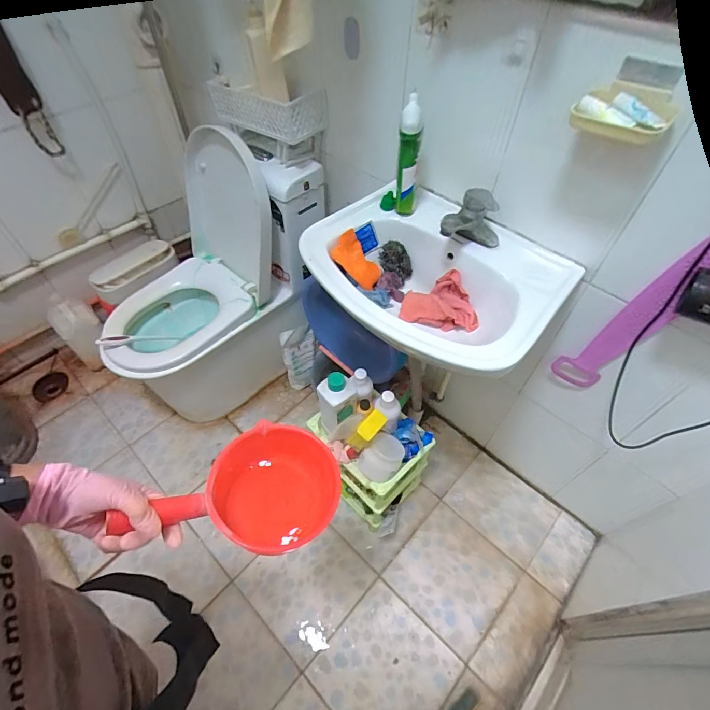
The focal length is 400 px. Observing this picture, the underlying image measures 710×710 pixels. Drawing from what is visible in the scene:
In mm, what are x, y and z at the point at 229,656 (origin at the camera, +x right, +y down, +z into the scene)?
(-329, 788, 1045)

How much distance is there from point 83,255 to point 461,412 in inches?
57.54

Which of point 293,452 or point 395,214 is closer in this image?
point 293,452

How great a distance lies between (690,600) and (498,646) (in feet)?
1.744

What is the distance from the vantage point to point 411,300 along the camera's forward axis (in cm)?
88.2

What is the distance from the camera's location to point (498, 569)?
1165 millimetres

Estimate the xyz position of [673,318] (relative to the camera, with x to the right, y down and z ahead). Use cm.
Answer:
(57.3, -6.6, 71.8)

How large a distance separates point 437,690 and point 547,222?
1142mm

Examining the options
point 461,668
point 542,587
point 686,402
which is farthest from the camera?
point 542,587

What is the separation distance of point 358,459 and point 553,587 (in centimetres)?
69.0

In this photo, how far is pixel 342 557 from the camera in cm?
119.2

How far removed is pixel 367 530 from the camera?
48.20 inches

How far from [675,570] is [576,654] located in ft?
1.036

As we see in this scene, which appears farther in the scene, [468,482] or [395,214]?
[468,482]

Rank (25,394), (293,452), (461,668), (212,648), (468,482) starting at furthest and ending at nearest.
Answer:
1. (25,394)
2. (468,482)
3. (461,668)
4. (293,452)
5. (212,648)

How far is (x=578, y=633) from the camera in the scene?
1.007m

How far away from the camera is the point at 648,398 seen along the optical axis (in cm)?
84.8

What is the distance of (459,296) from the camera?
0.858 metres

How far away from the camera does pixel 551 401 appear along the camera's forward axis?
1049 mm

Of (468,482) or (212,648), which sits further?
(468,482)

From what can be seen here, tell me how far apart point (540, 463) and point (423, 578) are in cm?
49.4

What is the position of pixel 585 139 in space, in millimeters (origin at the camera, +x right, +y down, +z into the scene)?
(388, -362, 672)

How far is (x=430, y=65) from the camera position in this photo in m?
0.778
